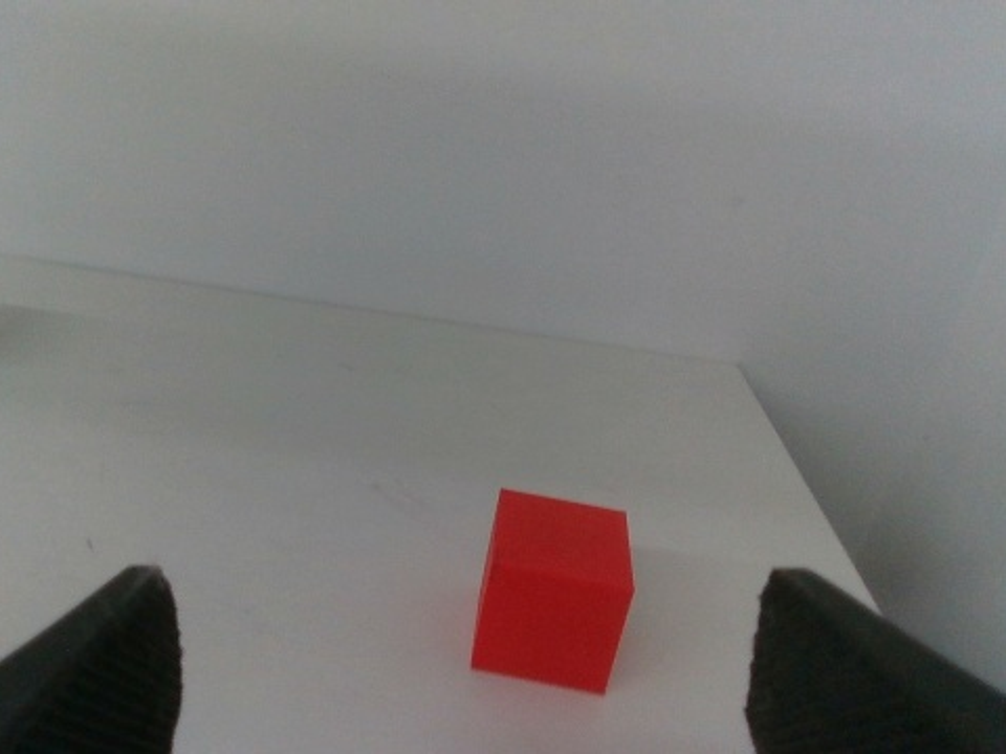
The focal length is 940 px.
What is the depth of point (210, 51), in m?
0.576
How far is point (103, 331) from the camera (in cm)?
56.2
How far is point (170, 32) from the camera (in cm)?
57.2
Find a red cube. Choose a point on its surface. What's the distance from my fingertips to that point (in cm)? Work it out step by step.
Where the fingertips would meet: pixel (466, 636), depth ~ 11.9 cm
Red cube: pixel (552, 589), depth ~ 32.7 cm
Forward = object depth - fingertip depth = 32.7 - 11.9 = 20.8 cm
Right of the fingertips ~ 4.3 cm
Down from the fingertips ~ 4.0 cm
Straight-line distance = sqrt(forward**2 + right**2 + down**2) = sqrt(20.8**2 + 4.3**2 + 4.0**2) = 21.6 cm
